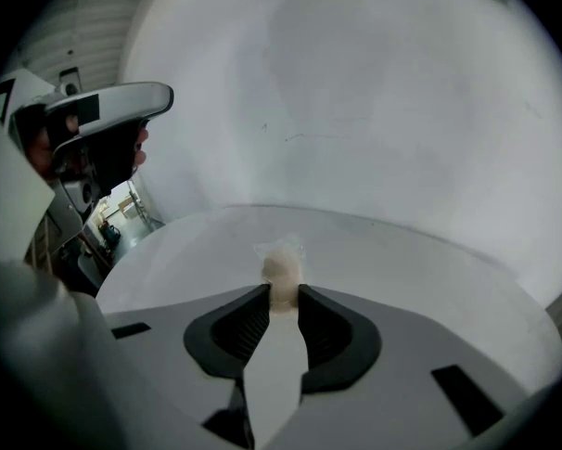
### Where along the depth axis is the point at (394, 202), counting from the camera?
9.7 inches.

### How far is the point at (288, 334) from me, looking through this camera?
6.0 inches.

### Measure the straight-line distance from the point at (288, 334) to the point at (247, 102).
18.2 inches.

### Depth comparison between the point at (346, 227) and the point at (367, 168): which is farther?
The point at (346, 227).

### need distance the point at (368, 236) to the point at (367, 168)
5.4 inches.

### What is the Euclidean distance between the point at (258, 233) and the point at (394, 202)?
12.2 inches.

